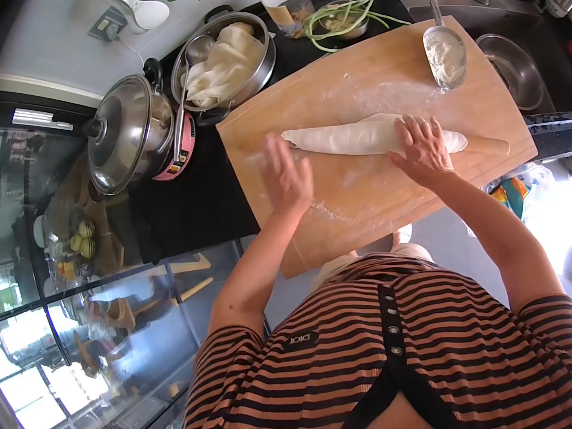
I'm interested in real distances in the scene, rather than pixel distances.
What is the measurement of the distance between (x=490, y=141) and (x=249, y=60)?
0.538m

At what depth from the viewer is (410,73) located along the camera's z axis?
0.399 meters

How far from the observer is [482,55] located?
1.074ft

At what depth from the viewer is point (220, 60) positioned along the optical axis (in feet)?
1.630

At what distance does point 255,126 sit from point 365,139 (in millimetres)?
239

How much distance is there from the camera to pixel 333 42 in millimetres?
449

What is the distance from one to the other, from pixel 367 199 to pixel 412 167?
112mm

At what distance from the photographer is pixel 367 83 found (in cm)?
43.3

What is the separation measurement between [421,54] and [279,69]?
13.42 inches

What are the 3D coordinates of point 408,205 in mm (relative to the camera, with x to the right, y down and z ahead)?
(232, -19, 428)

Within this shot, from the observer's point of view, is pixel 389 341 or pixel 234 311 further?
pixel 234 311

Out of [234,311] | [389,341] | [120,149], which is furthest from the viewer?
[120,149]

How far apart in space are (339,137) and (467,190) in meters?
0.238

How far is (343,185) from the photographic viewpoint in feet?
1.517

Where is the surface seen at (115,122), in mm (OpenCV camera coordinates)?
(-354, -186, 384)

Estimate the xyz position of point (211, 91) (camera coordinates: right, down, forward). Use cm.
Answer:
(-17.6, -27.6, 48.7)

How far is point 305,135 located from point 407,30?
0.346m

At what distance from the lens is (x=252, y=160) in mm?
505

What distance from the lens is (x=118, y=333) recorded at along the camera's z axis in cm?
127.4

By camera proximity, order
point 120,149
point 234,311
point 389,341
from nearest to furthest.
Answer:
point 389,341 → point 234,311 → point 120,149

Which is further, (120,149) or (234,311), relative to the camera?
(120,149)

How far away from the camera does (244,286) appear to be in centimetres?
34.9
